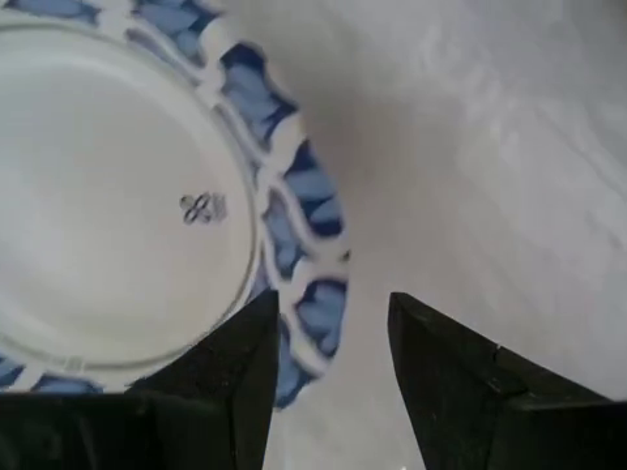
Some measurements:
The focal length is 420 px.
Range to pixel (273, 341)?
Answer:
3.5 inches
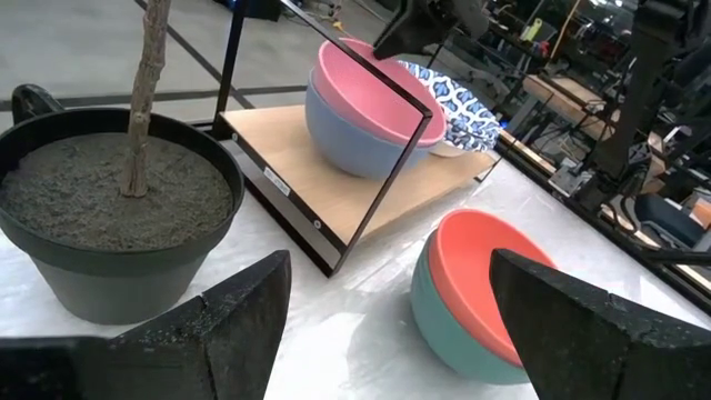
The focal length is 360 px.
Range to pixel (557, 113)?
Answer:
65.3 inches
